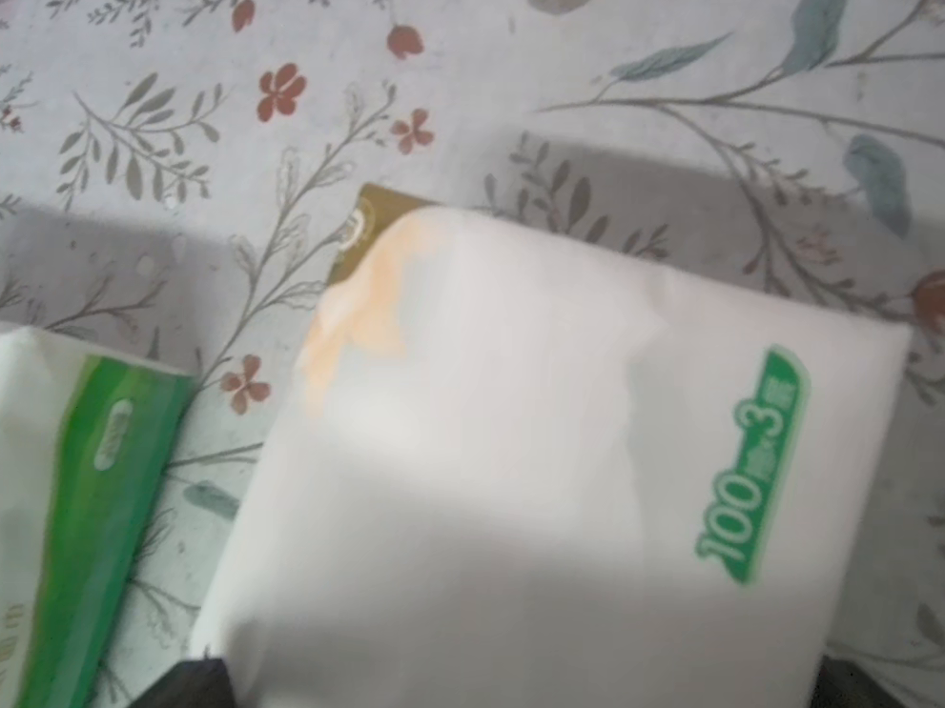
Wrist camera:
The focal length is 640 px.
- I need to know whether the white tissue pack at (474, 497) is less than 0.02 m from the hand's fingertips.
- No
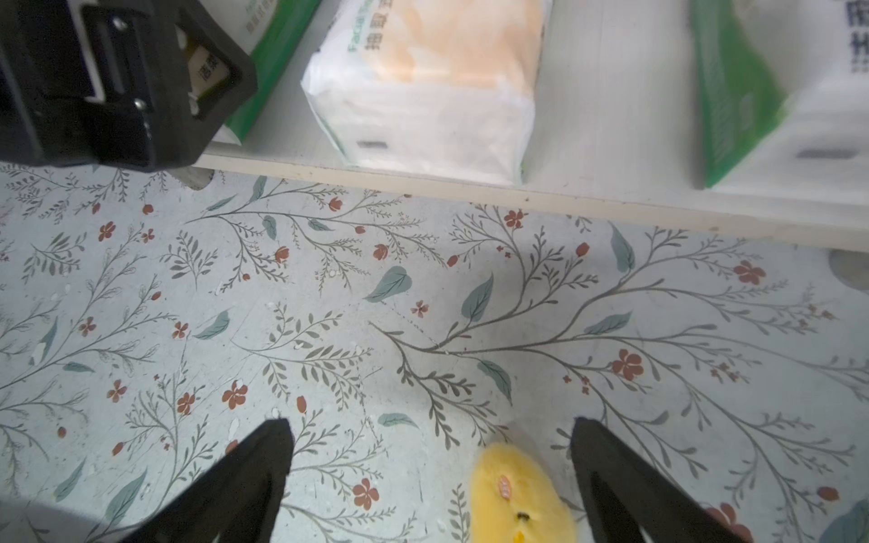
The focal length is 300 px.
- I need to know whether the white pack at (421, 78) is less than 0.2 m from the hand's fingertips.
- Yes
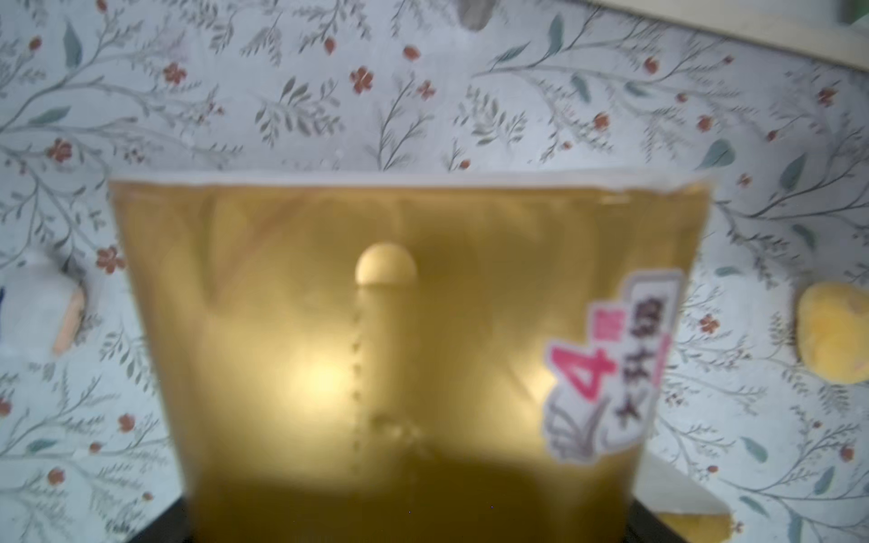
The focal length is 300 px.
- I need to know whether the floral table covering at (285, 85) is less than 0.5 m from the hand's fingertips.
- Yes
